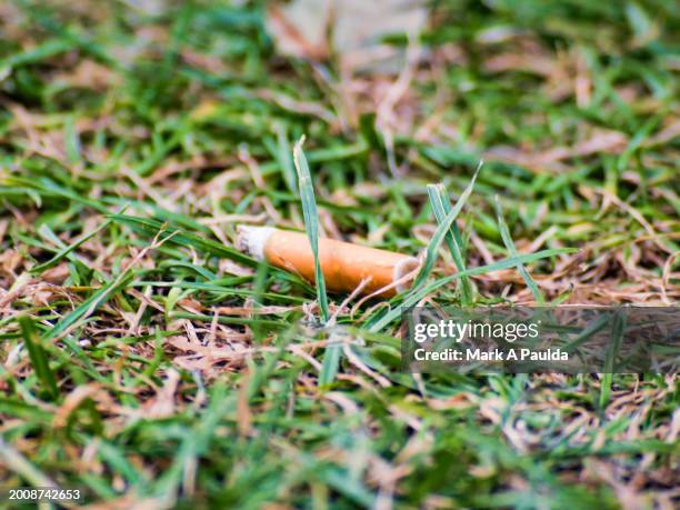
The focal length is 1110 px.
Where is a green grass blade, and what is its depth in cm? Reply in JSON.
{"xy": [313, 241], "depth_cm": 17.5}
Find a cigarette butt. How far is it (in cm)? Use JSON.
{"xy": [331, 259], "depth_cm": 17.9}
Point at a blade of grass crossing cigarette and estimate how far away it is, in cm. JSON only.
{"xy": [445, 281], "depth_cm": 17.2}
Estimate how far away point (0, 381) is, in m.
0.161
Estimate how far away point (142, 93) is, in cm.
23.8
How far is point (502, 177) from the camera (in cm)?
22.2
